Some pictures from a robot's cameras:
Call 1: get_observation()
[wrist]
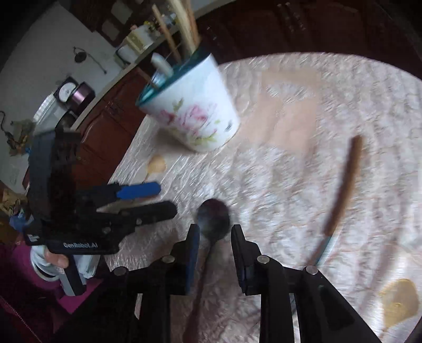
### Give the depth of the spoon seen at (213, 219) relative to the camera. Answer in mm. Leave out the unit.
159

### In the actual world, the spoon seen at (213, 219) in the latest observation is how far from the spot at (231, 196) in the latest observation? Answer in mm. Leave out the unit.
30

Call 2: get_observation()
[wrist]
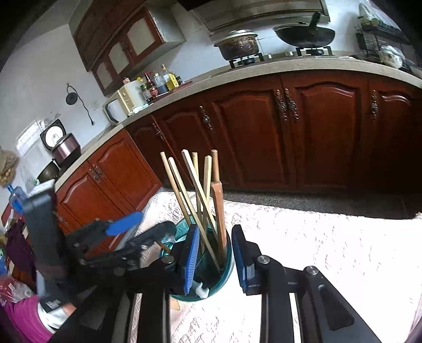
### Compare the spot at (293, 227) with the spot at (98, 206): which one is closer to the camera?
spot at (293, 227)

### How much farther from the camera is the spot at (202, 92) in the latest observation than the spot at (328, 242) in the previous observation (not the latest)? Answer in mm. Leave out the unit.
613

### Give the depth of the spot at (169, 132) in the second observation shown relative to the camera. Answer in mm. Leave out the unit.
1011

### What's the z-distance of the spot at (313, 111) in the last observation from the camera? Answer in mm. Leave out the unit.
544

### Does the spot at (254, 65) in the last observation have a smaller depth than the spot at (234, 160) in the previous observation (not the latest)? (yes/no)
No

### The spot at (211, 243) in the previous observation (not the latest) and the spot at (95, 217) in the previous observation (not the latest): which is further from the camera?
spot at (211, 243) in the previous observation (not the latest)

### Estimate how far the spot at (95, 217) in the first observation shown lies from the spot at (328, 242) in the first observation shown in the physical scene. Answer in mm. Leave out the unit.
175

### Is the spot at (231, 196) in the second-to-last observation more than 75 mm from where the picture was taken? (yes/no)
Yes

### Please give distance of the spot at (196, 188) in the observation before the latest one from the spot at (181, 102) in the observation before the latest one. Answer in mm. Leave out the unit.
103

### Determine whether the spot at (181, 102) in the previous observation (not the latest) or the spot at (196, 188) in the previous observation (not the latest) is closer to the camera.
spot at (181, 102) in the previous observation (not the latest)

